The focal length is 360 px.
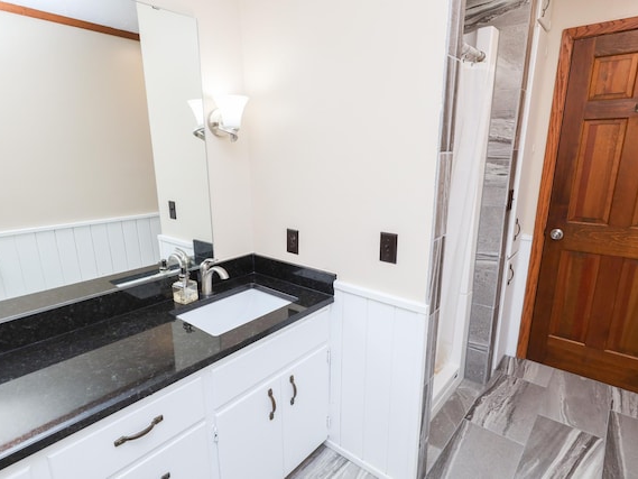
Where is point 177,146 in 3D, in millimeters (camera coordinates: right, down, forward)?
(-630, -415, 1600)

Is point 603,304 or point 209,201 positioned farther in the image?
point 603,304

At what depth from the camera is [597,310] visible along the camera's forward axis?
88.4 inches

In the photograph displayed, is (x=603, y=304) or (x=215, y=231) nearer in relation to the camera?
(x=215, y=231)

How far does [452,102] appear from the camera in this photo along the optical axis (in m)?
1.23

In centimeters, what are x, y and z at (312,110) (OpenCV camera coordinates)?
(-3, -55, 153)

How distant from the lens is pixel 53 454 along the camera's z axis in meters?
0.85

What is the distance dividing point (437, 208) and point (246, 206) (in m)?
1.00

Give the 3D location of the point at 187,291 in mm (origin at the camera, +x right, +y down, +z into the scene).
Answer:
(-574, 226, 1570)

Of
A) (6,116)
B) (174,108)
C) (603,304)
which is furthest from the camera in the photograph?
(603,304)

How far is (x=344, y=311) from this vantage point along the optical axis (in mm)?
1607

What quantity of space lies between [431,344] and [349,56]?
47.0 inches

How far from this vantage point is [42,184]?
126 centimetres

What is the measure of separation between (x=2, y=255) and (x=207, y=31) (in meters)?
1.18

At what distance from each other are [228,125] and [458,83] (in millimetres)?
953

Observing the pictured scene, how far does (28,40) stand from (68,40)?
0.11 metres

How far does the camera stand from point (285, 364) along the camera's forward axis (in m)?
1.46

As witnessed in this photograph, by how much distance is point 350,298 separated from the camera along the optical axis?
157 centimetres

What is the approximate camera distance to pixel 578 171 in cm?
216

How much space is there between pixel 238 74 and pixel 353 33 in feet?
2.06

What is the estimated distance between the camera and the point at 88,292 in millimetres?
1367

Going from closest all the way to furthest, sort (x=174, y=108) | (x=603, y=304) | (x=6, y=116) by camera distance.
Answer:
(x=6, y=116)
(x=174, y=108)
(x=603, y=304)

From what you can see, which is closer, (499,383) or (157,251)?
(157,251)
